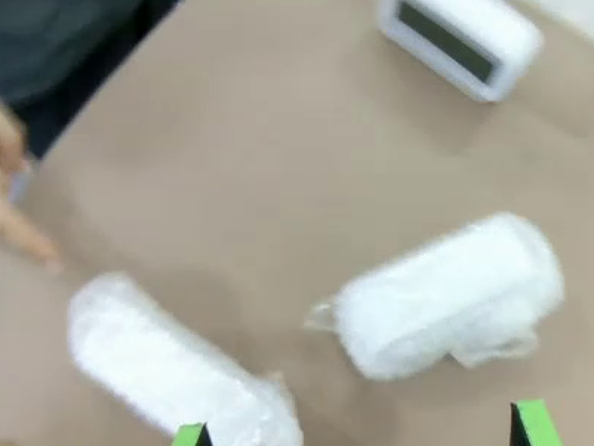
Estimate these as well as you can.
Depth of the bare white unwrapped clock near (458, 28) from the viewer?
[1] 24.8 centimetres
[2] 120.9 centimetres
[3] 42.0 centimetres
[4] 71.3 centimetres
3
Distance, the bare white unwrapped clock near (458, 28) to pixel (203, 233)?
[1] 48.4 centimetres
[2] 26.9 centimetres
2
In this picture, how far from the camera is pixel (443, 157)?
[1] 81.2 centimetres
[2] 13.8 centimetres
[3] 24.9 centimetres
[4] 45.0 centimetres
4
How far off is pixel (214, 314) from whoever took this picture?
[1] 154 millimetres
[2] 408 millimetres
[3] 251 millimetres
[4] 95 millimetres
2
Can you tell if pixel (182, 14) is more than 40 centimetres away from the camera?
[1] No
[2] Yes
2
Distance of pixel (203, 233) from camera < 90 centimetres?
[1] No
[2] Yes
2
